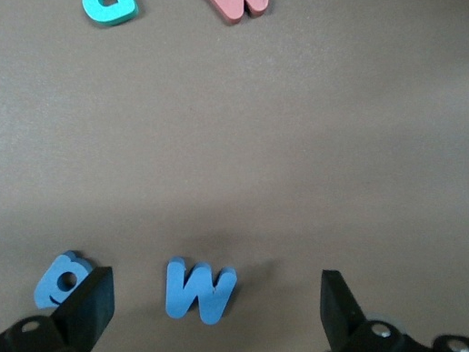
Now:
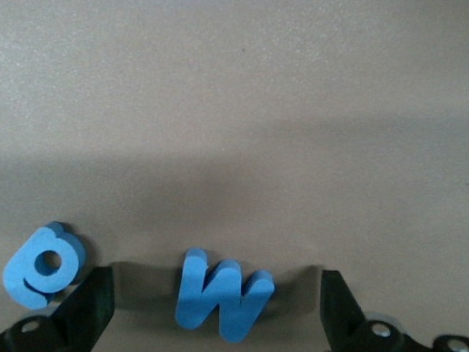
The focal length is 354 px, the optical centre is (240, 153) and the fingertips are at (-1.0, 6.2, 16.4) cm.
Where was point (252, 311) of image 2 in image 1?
[222, 298]
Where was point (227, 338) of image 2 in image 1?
[207, 321]
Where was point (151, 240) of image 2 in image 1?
[142, 255]
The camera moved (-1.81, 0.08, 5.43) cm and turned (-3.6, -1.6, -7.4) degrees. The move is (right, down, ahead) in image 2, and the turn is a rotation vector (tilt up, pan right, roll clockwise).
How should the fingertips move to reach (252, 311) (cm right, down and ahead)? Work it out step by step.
Match in image 1: (222, 298)
Lens distortion: small
With the camera's turn undone = (222, 298) rotated by (3.6, 1.6, 7.4) degrees = (216, 270)
Shift in y = 270 - 311 = -41 px
Pixels from centre = 270 - 153 = 117 px
Depth = (focal length * move down - pixels from centre * move ahead) / shift = (354 * 0.08 - 117 * 5.43) / (-41) = (28.32 - 635.31) / (-41) = -606.99 / (-41) = 14.8 cm
Right of the camera = (x - centre x) * depth / focal length = (252 - 240) * 14.8 / 354 = 0.5 cm
Down from the camera = (y - centre y) * depth / focal length = (311 - 153) * 14.8 / 354 = 6.6 cm
From the fingertips = (right, down, depth) - fingertips = (0.5, 6.6, 14.8) - (-1.0, 6.2, 16.4) = (1.5, 0.4, -1.6) cm
If I closed now, would that point be between the fingertips? yes
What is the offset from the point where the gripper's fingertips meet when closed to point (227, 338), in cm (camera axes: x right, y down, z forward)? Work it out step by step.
Match in image 1: (207, 321)
Lens distortion: small
With the camera's turn undone = (207, 321) rotated by (3.6, 1.6, 7.4) degrees = (198, 289)
Shift in y = 289 - 338 = -49 px
Pixels from centre = 289 - 153 = 136 px
Depth = (focal length * move down - pixels from centre * move ahead) / shift = (354 * 0.08 - 136 * 5.43) / (-49) = (28.32 - 738.48) / (-49) = -710.16 / (-49) = 14.5 cm
Right of the camera = (x - centre x) * depth / focal length = (227 - 240) * 14.5 / 354 = -0.5 cm
Down from the camera = (y - centre y) * depth / focal length = (338 - 153) * 14.5 / 354 = 7.6 cm
From the fingertips = (right, down, depth) - fingertips = (-0.5, 7.6, 14.5) - (-1.0, 6.2, 16.4) = (0.5, 1.4, -1.9) cm
If I closed now, would that point be between the fingertips? maybe
